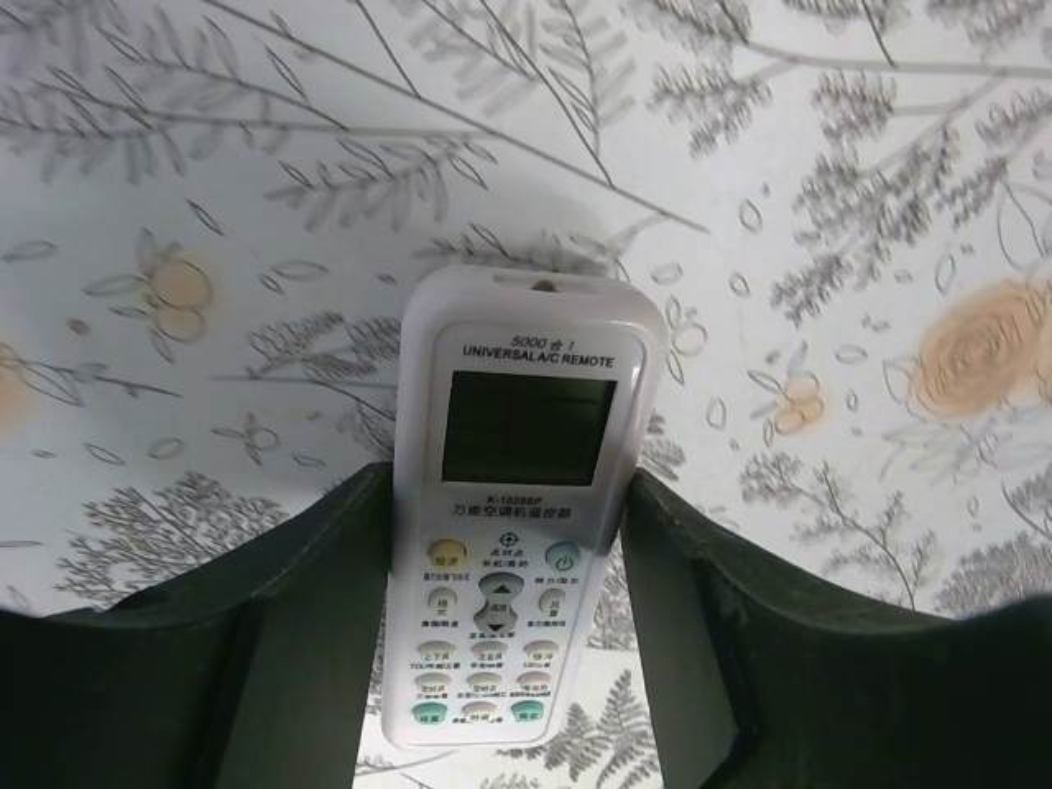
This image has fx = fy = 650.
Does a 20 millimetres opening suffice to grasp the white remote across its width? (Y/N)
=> N.
